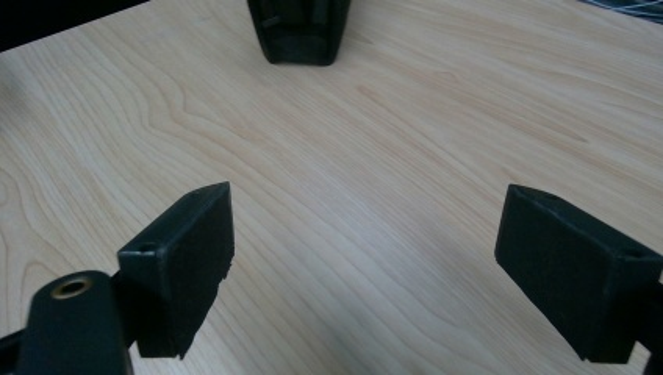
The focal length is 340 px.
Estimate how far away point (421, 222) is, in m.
0.180
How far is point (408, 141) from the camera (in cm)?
21.7
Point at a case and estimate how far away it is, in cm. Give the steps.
Location: (301, 27)
Endpoints: (257, 32), (343, 32)
Size in pixels = 343 - 257 = 86 px
Actual size ≈ 6.5 cm
Depth = focal length · actual size / size in pixels = 340 · 6.5 / 86 = 25.7 cm
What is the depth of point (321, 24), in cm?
24.9
